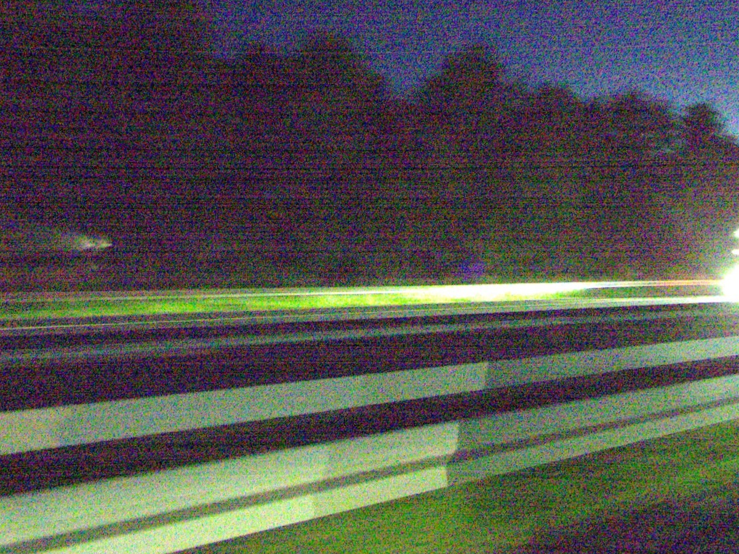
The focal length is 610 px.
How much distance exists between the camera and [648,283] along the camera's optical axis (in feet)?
126

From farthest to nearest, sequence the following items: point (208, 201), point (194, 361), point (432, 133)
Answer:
point (432, 133) → point (208, 201) → point (194, 361)

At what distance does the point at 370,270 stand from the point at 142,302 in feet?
43.1

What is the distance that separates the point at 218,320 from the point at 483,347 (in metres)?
12.2

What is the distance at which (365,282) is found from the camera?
98.6ft

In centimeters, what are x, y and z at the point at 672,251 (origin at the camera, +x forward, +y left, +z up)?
(4828, -2298, 193)

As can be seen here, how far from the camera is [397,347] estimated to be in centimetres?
635

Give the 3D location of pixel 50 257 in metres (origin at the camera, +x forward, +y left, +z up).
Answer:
(22.99, 12.61, 0.73)

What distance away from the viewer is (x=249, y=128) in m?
31.5

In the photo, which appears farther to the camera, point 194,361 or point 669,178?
point 669,178

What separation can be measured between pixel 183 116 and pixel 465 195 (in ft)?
55.8

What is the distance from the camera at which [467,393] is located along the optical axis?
11.4ft

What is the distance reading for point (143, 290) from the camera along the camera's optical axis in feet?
68.0

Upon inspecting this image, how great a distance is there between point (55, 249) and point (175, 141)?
672 cm

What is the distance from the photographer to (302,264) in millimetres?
29235

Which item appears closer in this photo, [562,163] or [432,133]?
[432,133]

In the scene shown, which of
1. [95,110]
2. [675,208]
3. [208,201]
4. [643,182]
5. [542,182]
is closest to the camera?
[95,110]

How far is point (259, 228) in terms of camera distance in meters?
28.5

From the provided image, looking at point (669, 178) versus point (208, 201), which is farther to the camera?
point (669, 178)

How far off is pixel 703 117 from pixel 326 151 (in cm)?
3561

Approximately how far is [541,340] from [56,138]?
2292 cm

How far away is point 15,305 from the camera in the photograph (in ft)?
61.5

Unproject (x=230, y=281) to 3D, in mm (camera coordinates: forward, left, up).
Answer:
(26044, 6091, -177)
